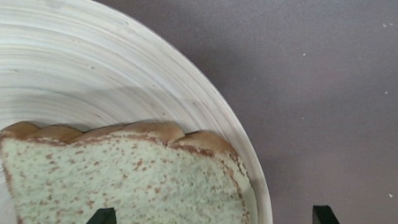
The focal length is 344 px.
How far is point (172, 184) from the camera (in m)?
0.192
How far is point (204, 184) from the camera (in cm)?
19.1
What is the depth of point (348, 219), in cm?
23.9
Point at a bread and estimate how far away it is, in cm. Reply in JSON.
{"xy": [129, 194], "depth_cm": 19.4}
